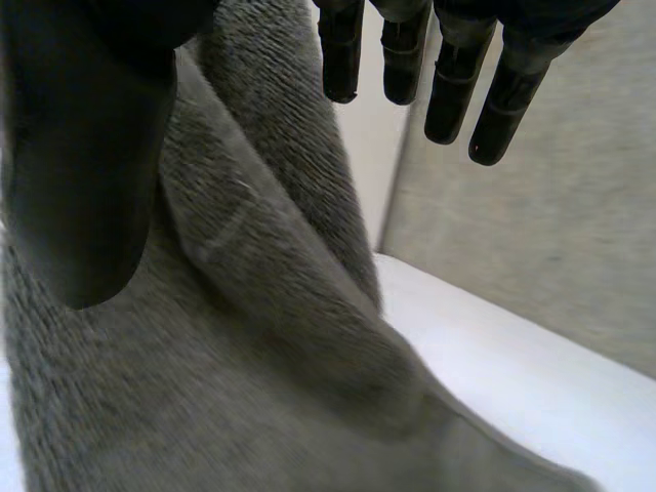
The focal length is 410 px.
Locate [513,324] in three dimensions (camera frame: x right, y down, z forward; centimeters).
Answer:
(27.0, 11.7, 57.6)

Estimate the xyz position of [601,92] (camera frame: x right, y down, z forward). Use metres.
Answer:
(0.370, -0.201, 0.535)

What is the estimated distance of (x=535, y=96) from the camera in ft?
2.002

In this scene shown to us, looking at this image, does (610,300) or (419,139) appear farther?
(419,139)

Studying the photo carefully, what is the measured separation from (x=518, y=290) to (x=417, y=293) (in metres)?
0.154

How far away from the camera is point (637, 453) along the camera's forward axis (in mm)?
330

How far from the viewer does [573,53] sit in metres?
0.567

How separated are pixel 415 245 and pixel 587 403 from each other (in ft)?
1.451

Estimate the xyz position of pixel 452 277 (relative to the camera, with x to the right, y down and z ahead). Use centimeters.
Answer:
(22.9, 6.2, 72.3)

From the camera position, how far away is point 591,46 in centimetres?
54.7

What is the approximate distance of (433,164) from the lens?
30.47 inches

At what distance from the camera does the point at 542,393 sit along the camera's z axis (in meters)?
0.396

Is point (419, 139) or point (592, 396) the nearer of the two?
point (592, 396)

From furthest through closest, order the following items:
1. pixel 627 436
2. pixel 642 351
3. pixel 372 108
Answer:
pixel 372 108, pixel 642 351, pixel 627 436

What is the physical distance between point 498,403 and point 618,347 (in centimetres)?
25.6

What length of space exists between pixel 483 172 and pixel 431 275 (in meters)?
0.208

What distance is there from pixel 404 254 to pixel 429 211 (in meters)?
0.106

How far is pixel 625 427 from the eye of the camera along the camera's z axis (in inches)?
14.33

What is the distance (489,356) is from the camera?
1.494ft

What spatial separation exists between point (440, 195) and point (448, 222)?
0.186 ft

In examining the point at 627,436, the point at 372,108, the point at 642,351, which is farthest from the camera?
the point at 372,108

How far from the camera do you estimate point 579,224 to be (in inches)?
21.67

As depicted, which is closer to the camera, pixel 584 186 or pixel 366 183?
pixel 584 186
